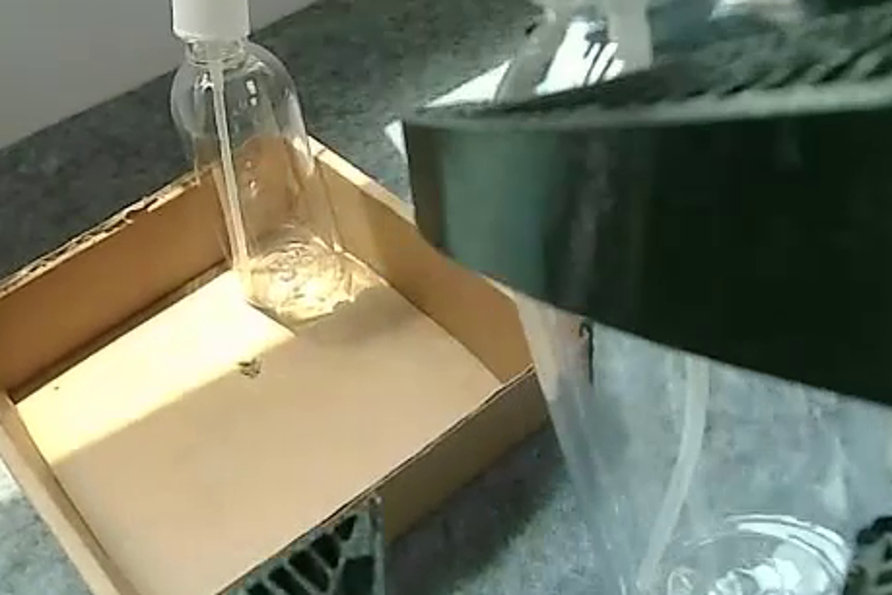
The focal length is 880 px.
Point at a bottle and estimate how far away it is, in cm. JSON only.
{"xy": [234, 96], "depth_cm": 27.7}
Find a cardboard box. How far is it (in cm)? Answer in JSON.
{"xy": [181, 432], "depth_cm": 30.9}
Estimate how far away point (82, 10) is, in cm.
40.9
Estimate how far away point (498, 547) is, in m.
0.269
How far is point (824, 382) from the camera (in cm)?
6.3
